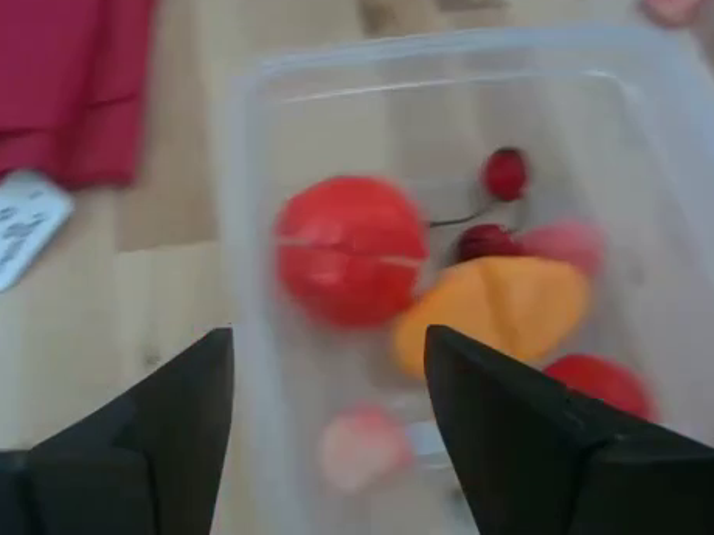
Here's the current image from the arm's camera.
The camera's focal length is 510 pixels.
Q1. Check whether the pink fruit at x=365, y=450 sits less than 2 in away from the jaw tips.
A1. No

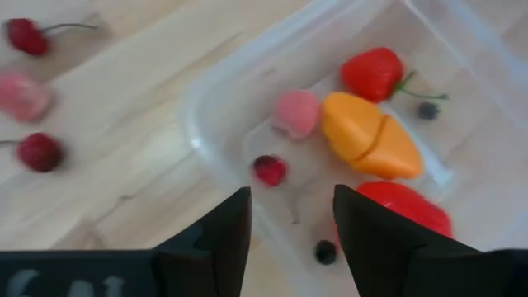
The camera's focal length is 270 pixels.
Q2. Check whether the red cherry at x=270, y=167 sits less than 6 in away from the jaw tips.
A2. Yes

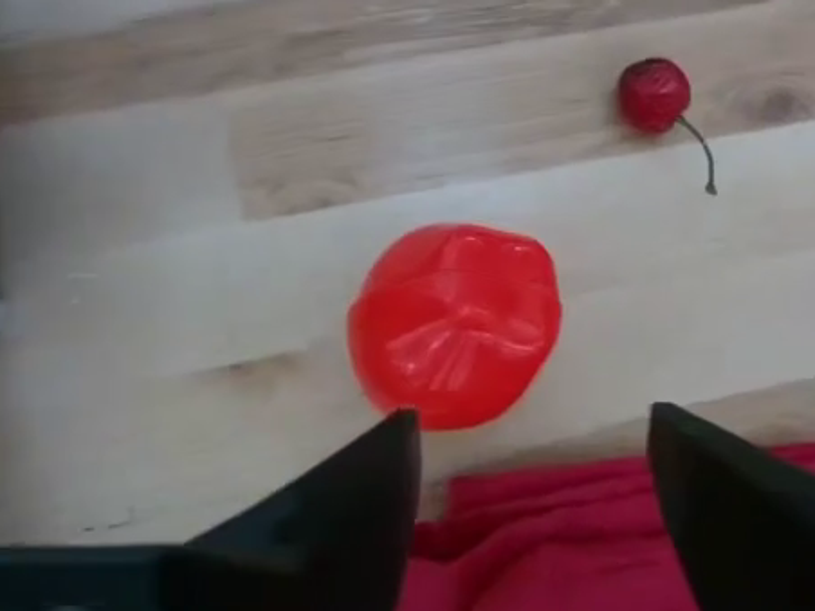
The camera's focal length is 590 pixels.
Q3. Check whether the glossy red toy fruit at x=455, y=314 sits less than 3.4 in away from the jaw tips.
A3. Yes

